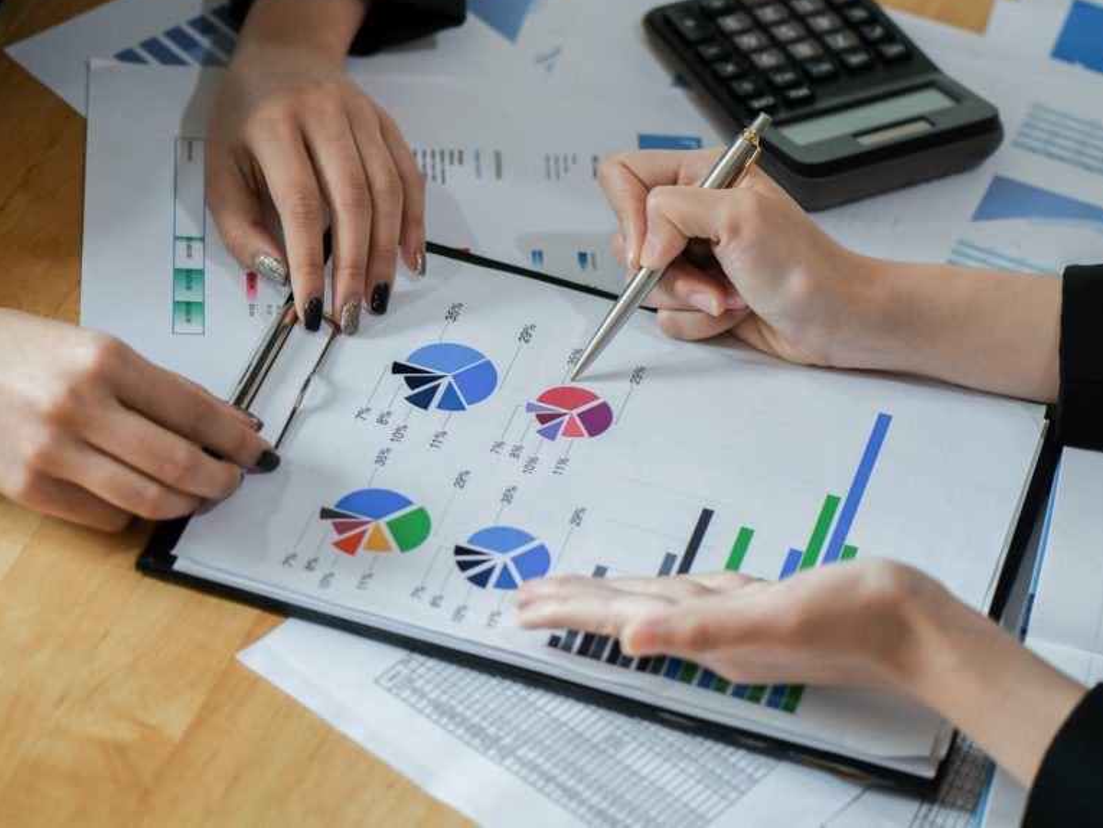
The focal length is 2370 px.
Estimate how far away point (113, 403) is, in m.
0.819
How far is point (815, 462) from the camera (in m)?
0.856
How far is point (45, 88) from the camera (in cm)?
100.4
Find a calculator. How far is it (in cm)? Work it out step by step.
Pixel: (825, 85)
Opposite edges: (653, 9), (981, 159)
Size in pixels = √((981 − 653)² + (159 − 9)²) = 361 px
Actual size ≈ 15.5 cm
Distance = focal length × actual size ÷ size in pixels = 2370 × 15.5 ÷ 361 = 101.8 cm
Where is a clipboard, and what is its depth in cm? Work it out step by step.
Pixel: (565, 687)
Opposite edges: (159, 524), (949, 746)
Size in pixels = √((949 − 159)² + (746 − 524)²) = 821 px
Actual size ≈ 27.7 cm
Distance = focal length × actual size ÷ size in pixels = 2370 × 27.7 ÷ 821 = 80.0 cm
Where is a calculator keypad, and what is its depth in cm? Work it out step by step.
Pixel: (790, 39)
Opposite edges: (685, 39), (911, 45)
Size in pixels = √((911 − 685)² + (45 − 39)²) = 226 px
Actual size ≈ 10.0 cm
Distance = focal length × actual size ÷ size in pixels = 2370 × 10.0 ÷ 226 = 104.9 cm
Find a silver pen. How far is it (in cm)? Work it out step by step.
Pixel: (650, 277)
Opposite edges: (571, 378), (769, 117)
Size in pixels = √((769 − 571)² + (378 − 117)²) = 328 px
Actual size ≈ 12.5 cm
Distance = focal length × actual size ÷ size in pixels = 2370 × 12.5 ÷ 328 = 90.3 cm
